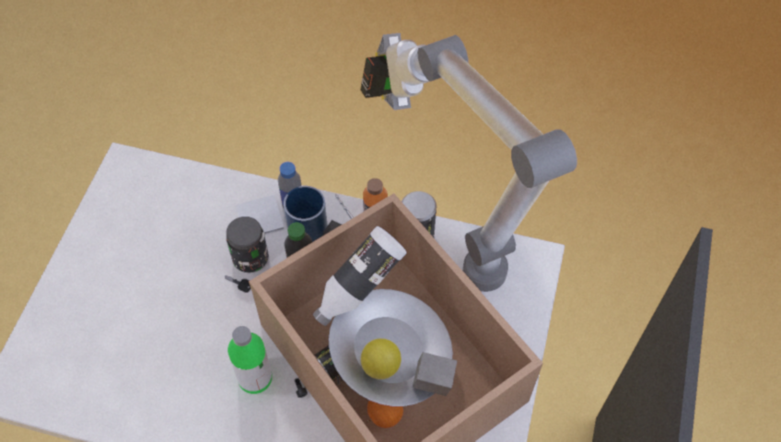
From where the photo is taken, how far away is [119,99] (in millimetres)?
3028

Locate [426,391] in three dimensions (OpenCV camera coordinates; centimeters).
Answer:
(6.0, 28.1, 152.5)

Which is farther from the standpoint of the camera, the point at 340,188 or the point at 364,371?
the point at 340,188

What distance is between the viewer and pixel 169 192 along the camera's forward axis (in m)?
1.84

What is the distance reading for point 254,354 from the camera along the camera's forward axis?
1.51m

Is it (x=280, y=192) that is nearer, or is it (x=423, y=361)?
(x=423, y=361)

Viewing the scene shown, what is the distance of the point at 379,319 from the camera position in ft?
5.22

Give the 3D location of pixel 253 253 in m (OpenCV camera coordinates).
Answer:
(-0.249, 0.060, 1.687)

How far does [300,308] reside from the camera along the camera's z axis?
1704 millimetres

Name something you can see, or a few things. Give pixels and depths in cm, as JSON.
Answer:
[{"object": "mug", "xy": [306, 208], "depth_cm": 181.5}, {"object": "ball", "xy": [380, 358], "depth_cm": 148.0}]

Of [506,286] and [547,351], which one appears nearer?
[506,286]

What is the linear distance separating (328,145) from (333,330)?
146.0cm

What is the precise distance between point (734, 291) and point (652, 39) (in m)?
0.98

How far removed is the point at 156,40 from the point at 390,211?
1.81m

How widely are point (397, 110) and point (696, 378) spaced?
1.71 m

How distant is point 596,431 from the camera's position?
2.39 metres

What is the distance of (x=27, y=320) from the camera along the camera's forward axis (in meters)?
1.69

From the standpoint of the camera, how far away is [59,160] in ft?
9.51
